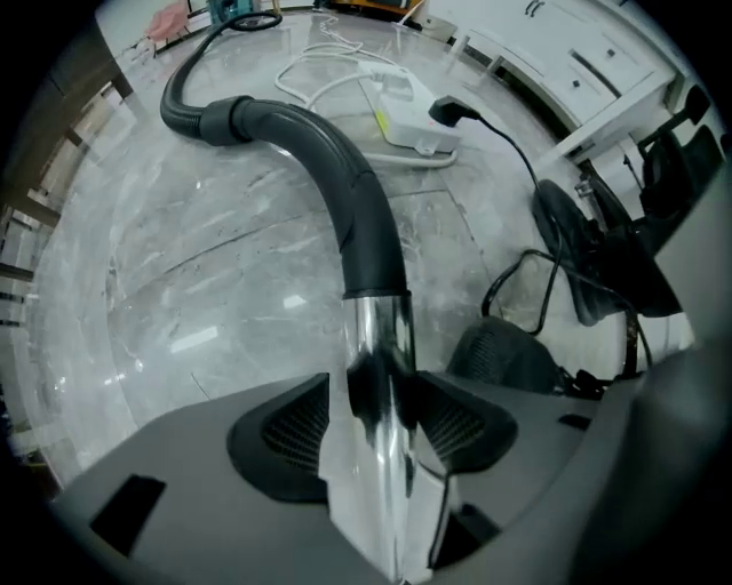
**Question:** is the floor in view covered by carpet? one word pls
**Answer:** No

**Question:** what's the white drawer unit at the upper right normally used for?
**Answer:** It's normally used for storing things.

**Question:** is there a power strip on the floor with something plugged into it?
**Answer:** Yes, a black plug is in it.

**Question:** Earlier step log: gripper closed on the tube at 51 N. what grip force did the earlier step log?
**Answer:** 51 N

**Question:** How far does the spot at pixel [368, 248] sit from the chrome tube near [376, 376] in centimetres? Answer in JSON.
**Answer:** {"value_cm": 5.5}

